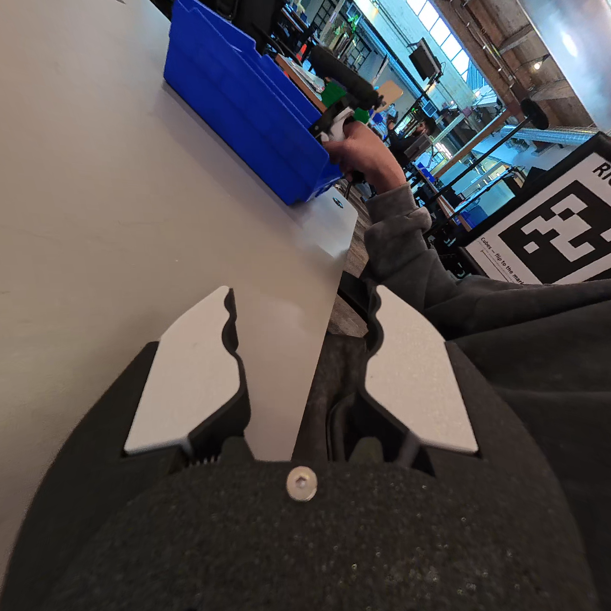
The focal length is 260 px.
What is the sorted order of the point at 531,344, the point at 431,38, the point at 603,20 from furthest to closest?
the point at 431,38, the point at 603,20, the point at 531,344

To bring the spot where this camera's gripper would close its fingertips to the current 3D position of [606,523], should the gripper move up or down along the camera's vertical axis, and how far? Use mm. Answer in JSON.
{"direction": "down", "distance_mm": 157}

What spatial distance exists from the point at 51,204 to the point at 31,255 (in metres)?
0.048

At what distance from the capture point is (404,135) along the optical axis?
3.806 m

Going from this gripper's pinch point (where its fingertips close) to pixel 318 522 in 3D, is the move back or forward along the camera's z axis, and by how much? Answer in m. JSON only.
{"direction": "back", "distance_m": 0.099}

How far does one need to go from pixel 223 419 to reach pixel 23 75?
14.28 inches

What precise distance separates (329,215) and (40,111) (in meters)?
0.420

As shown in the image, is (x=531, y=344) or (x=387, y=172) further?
(x=387, y=172)

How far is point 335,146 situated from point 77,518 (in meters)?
0.491

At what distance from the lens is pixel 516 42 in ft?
13.427

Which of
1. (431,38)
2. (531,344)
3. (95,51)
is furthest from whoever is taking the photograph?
(431,38)

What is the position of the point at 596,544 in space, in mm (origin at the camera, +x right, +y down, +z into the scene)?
(193, 158, 170)

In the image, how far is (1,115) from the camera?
0.633 feet

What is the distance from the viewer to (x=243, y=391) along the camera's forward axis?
7.1cm

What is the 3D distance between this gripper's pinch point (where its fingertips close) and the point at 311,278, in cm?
20.9

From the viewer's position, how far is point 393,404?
6.8 centimetres

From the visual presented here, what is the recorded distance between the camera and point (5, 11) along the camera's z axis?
0.255m

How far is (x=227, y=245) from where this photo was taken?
276 mm

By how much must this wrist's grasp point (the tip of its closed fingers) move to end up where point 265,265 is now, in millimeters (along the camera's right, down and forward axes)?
(-45, -37, 157)

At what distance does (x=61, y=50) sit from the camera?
277mm

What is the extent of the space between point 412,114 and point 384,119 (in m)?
1.843

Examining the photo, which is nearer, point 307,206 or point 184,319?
point 184,319

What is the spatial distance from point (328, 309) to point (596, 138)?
0.621m

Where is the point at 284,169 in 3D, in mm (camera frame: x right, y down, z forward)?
(-31, -209, 393)

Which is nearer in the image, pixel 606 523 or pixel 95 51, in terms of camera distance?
pixel 606 523

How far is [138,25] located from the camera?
0.441 metres

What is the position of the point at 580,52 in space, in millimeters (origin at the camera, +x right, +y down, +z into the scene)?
(2915, -2679, 2719)
